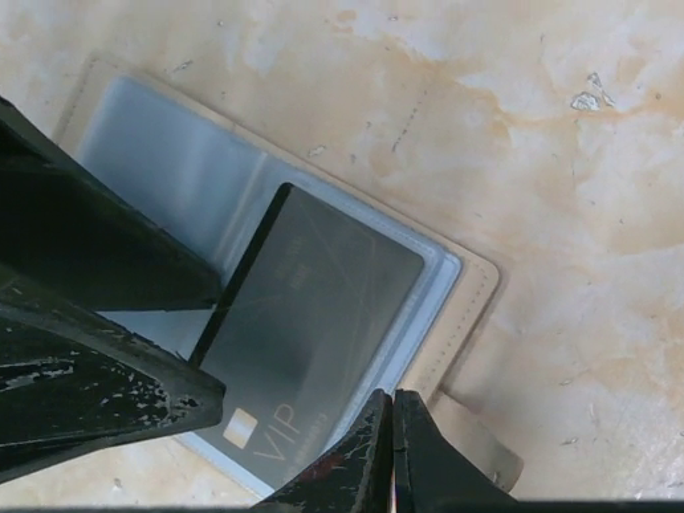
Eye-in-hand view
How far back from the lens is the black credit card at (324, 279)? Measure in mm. around 181 mm
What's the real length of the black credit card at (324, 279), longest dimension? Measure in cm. around 8.7 cm
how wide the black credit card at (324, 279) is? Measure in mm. around 54 mm
